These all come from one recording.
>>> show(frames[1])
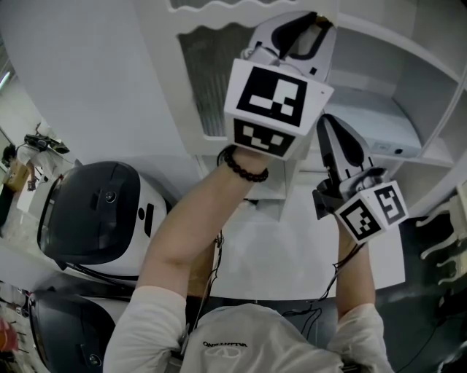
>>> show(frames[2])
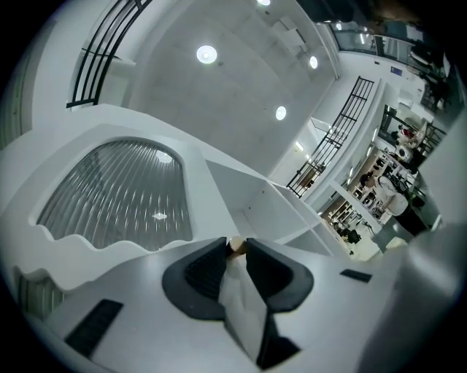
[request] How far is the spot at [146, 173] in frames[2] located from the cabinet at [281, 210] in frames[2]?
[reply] ~1.7 ft
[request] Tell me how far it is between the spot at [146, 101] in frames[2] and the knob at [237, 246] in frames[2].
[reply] Roughly 15.4 ft.
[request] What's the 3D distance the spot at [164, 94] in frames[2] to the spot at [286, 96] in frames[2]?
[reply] Close to 15.8 ft.
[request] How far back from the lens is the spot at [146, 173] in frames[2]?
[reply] That's 0.5 ft.
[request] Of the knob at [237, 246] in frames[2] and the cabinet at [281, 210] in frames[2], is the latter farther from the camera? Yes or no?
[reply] yes
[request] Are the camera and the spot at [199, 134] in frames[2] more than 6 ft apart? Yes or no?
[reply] yes
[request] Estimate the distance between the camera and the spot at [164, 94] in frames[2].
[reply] Roughly 8.6 ft.
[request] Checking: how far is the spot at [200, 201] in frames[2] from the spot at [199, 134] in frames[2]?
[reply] Close to 15.3 ft.
